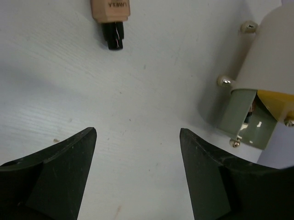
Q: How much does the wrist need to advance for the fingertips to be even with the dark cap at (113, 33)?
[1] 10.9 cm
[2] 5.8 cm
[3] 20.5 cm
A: 1
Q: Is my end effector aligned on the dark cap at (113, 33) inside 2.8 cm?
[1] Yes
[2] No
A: 2
